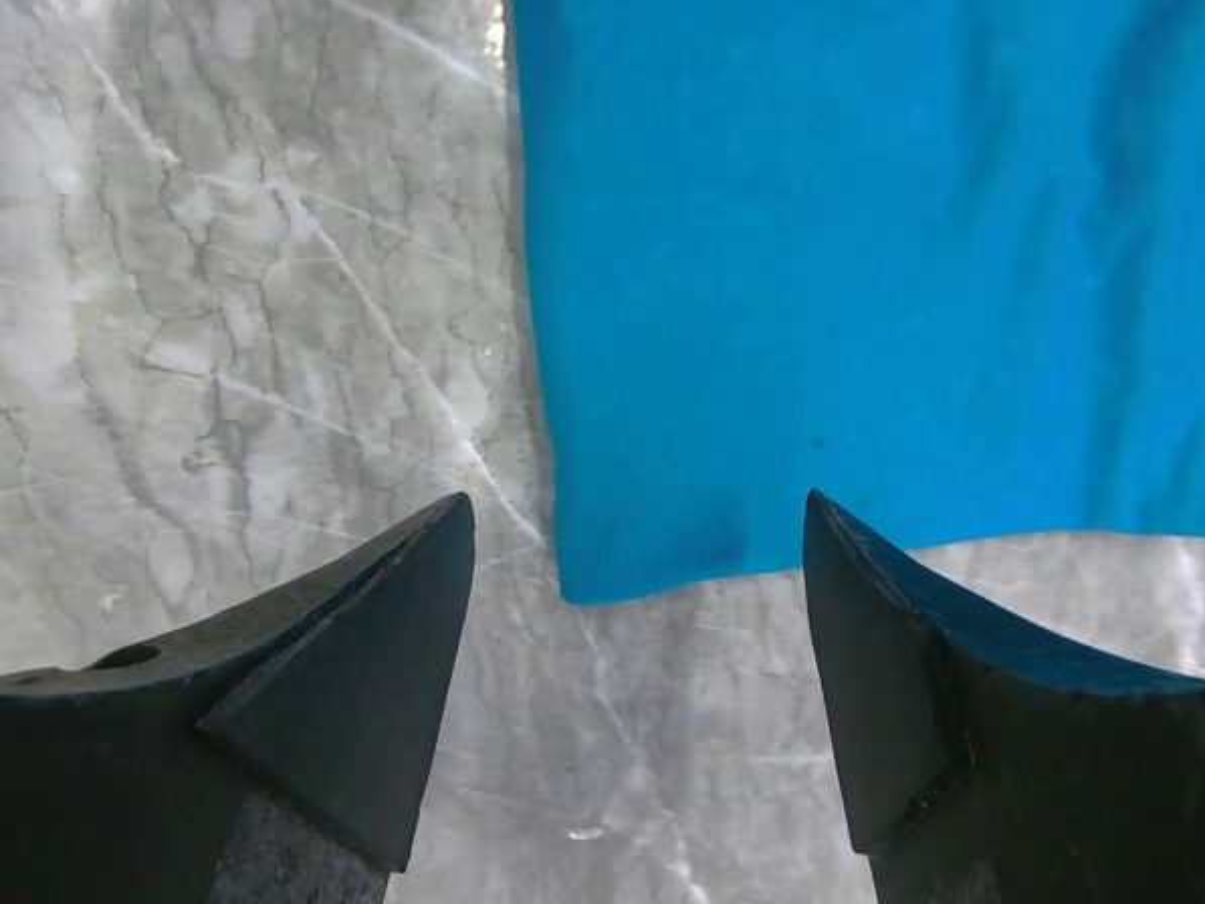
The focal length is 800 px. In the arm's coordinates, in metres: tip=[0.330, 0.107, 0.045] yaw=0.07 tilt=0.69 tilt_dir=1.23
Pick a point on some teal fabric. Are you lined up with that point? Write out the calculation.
Teal fabric: at (909, 218)
Where the gripper would land if lowered straight down: (596, 465)
Gap right in the picture ≈ 0.077 m
Gap up in the picture ≈ 0.053 m
Picture right, in the arm's axes = (cos(yaw), sin(yaw)) = (cos(0.07), sin(0.07)) = (0.998, 0.070)
Picture up, in the arm's axes = (-sin(yaw), cos(yaw)) = (-0.070, 0.998)
Move = gap right × picture right + gap up × picture up = 0.077 × (0.998, 0.070) + 0.053 × (-0.070, 0.998) = (0.073, 0.058) m
Target = tip + move = (0.330, 0.107) + (0.073, 0.058) = (0.403, 0.165) m
Length of the move = √(0.073² + 0.058²) = 0.093 m
Lined up (within 0.02 m)? 0.093 ≥ 0.02, so no
